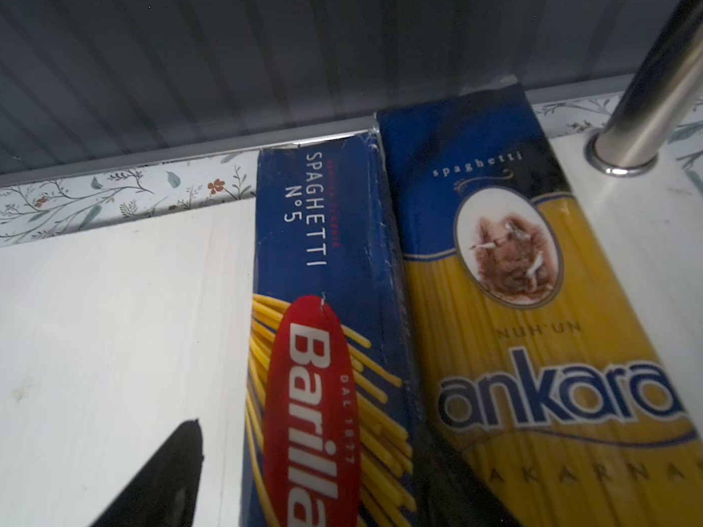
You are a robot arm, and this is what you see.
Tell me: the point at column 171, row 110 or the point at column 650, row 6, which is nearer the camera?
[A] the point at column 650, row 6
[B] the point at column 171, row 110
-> A
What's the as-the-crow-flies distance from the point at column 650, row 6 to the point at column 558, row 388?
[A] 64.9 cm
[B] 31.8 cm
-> B
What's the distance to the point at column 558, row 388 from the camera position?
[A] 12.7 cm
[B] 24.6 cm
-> A
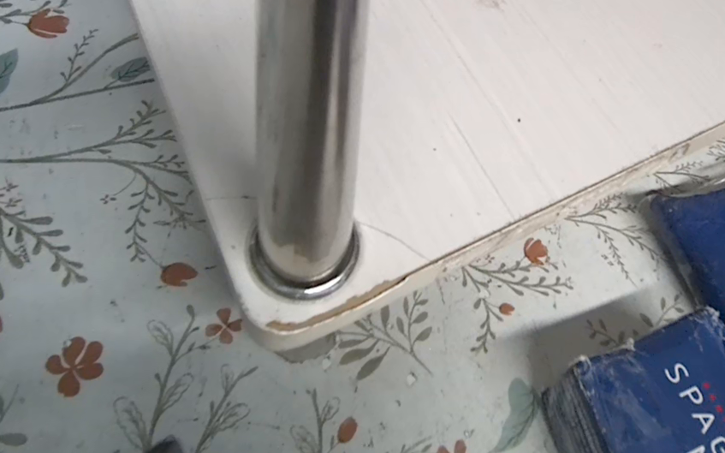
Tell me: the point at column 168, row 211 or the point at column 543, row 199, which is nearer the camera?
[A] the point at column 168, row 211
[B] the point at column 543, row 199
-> B
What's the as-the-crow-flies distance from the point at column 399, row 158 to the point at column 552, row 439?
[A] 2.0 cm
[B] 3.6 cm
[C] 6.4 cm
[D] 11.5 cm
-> D
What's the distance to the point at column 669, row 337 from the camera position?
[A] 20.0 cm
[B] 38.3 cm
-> A
